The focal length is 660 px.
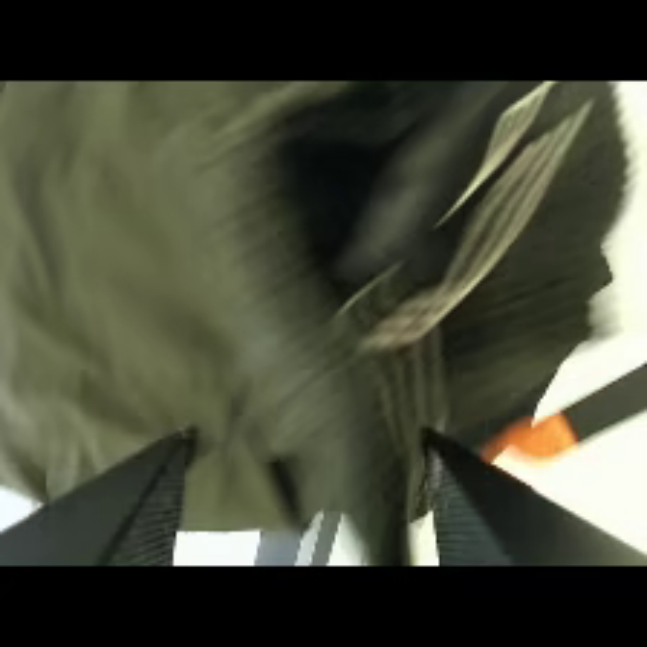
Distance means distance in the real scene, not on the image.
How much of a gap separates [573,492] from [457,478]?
1.260ft

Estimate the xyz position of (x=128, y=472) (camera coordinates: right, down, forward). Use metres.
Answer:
(-0.032, 0.023, 0.136)

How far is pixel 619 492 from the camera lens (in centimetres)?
46.0

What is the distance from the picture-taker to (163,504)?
14.1cm

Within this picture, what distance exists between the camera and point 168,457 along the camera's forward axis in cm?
14.4

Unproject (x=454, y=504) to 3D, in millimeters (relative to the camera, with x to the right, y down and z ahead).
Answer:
(36, 30, 138)

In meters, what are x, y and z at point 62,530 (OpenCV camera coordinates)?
(-0.037, 0.028, 0.110)

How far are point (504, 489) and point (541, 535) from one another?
0.020 m

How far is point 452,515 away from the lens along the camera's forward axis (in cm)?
14.1

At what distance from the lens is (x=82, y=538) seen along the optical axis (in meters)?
0.107

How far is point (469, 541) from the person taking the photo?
0.131m

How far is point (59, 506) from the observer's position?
0.384 feet

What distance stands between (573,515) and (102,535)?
3.16 inches

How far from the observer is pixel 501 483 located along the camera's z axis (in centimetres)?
13.0

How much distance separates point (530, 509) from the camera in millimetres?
118
